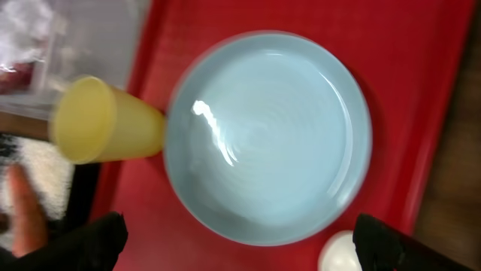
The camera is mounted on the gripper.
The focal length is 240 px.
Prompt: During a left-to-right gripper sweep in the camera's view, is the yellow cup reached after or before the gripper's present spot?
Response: before

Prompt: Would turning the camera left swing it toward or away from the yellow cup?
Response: toward

